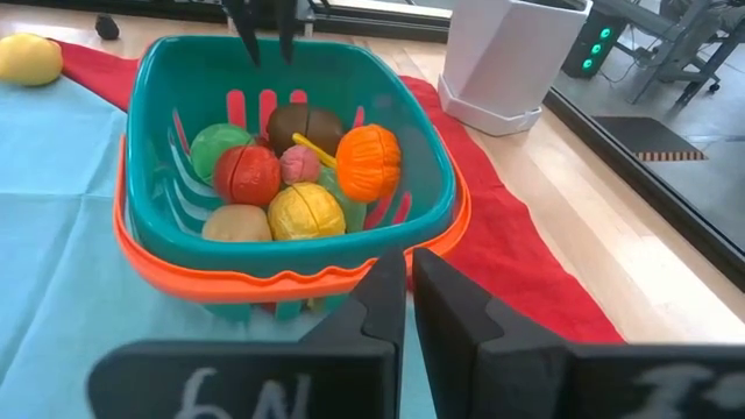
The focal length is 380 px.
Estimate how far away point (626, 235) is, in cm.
35.2
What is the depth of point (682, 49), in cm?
304.3
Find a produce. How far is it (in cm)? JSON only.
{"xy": [303, 163], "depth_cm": 26.3}
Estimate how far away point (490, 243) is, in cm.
30.9
